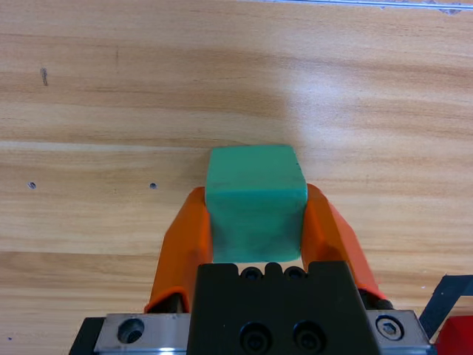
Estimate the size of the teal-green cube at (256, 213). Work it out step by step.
Real size ≈ 5.4 cm
Endpoints: (255, 146), (257, 261)
Size in the image = √((257 - 255)² + (261 - 146)²) = 115 px
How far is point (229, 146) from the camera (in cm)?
14.6
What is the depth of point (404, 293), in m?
0.206
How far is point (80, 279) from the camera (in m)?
0.200
